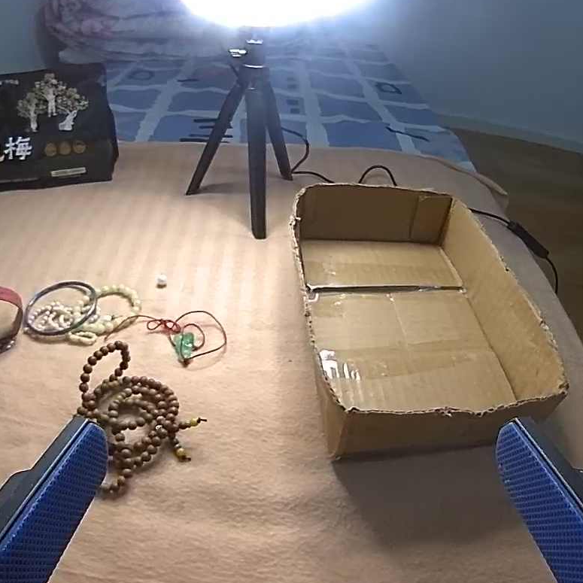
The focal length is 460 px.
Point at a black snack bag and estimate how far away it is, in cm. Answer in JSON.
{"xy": [41, 127], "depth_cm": 48.8}
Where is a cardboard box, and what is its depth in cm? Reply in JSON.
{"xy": [430, 344], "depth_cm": 36.9}
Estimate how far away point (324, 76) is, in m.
1.016
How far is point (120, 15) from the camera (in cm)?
97.1
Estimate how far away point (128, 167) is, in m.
0.574
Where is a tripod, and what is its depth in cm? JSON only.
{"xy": [255, 86], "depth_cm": 43.6}
